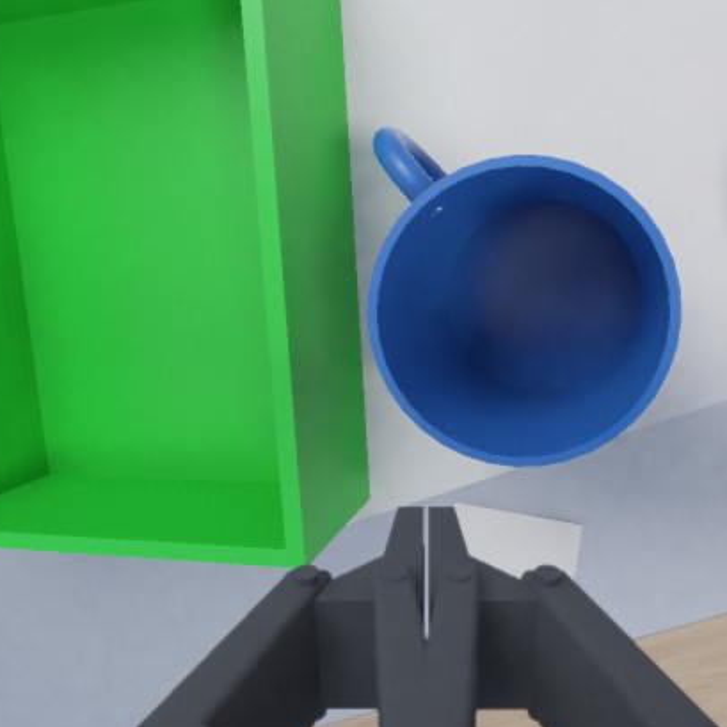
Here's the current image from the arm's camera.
Q: Which is the far one, the mug @ column 519, row 304 or the bin @ column 135, row 228? Reply in plain English.
A: The bin, by depth.
Q: In this picture, how far from the camera is pixel column 48, row 239 (m)? Reply in plain English.
A: The camera is 0.373 m from pixel column 48, row 239.
Q: Depth of pixel column 148, row 322 from the viewer (m)? Reply in plain English.
A: Pixel column 148, row 322 sits about 0.362 m away.
Q: I'd like to know the distance between pixel column 406, row 256 and the bin @ column 135, row 228. Use m. Reply in plain English.
A: Roughly 0.189 m in a straight line.
